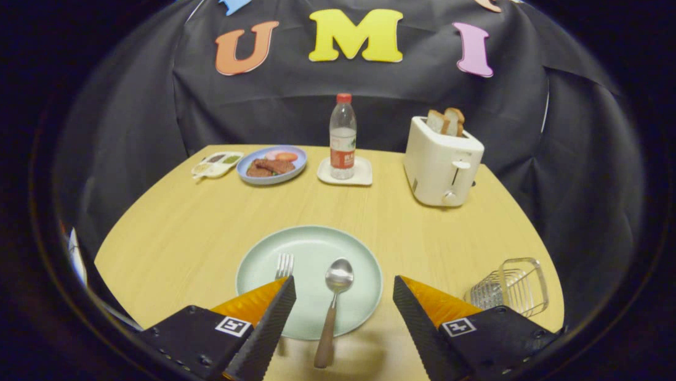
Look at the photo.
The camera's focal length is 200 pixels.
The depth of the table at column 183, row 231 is 324 millimeters.
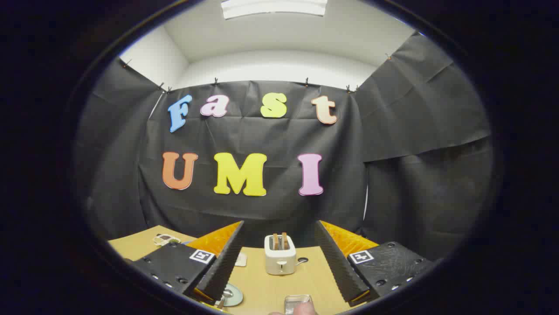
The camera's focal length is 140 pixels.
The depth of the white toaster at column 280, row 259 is 384 millimeters.
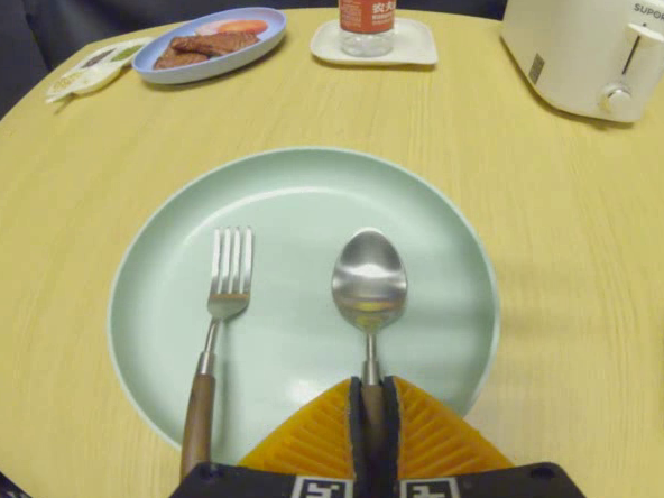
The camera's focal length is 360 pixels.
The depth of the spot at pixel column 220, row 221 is 219 millimeters.
